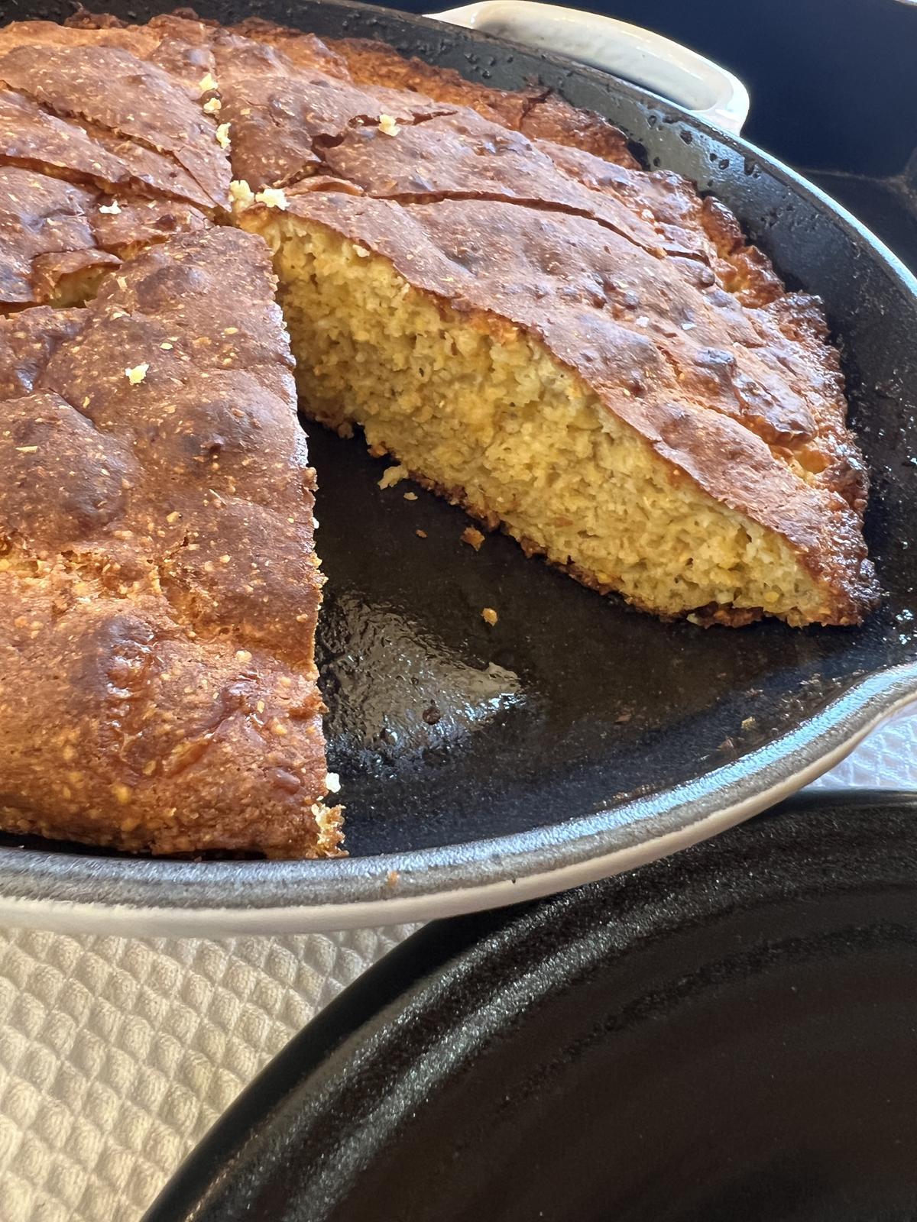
the cornbread wedge at (x=582, y=401) depth value (cm):
20.3
